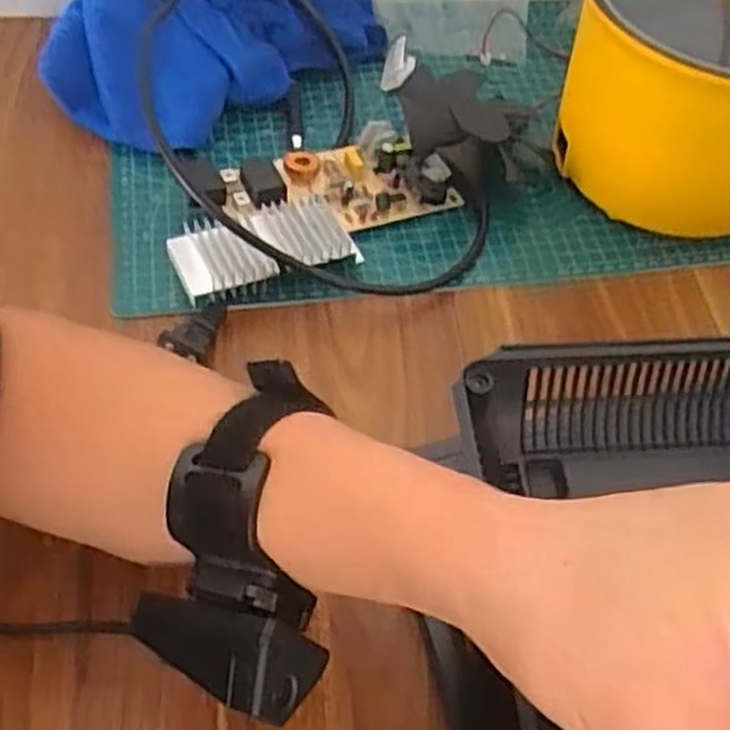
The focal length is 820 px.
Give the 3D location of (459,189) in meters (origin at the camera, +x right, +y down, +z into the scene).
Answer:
(0.062, -0.112, 0.529)

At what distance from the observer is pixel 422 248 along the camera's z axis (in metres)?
0.51

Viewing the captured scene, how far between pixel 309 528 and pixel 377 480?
31mm

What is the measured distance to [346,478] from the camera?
249 mm

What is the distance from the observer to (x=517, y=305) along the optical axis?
0.49m

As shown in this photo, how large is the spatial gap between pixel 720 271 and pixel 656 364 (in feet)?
0.54

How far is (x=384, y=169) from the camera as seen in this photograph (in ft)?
1.75

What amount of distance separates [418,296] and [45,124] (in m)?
0.27

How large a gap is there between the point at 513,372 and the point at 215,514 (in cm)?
16.3

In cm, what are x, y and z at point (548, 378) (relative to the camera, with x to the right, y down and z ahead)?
(8.6, 0.7, 37.8)

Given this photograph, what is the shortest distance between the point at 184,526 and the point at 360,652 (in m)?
0.11

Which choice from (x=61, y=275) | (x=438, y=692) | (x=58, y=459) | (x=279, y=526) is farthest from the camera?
(x=61, y=275)

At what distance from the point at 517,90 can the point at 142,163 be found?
272 mm

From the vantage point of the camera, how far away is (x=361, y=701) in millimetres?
339

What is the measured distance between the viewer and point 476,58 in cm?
62.8

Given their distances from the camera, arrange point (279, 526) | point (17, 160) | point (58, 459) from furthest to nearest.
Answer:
1. point (17, 160)
2. point (58, 459)
3. point (279, 526)

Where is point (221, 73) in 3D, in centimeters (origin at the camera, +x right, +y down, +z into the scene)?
(-9.2, -18.8, 55.0)

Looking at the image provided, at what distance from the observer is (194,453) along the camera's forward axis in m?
0.28

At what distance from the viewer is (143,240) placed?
49.8 cm

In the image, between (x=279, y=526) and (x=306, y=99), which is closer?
(x=279, y=526)

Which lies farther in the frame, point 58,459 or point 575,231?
point 575,231

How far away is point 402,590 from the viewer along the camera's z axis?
0.24 m

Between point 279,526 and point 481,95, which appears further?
point 481,95
